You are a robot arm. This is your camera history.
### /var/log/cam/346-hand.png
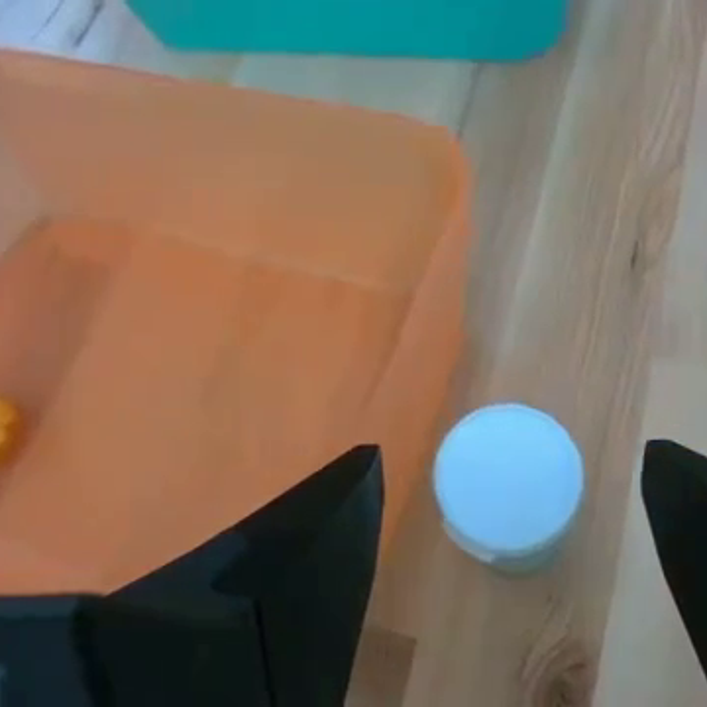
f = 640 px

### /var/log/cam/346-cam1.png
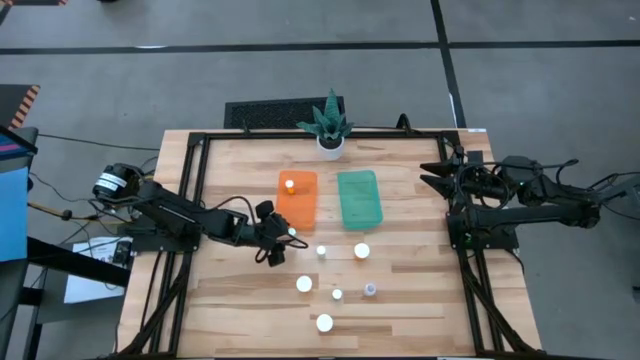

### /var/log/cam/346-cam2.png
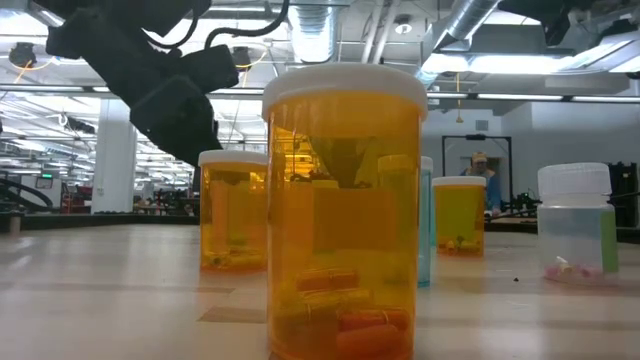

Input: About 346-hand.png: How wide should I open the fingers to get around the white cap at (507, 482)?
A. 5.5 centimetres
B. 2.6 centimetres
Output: B.
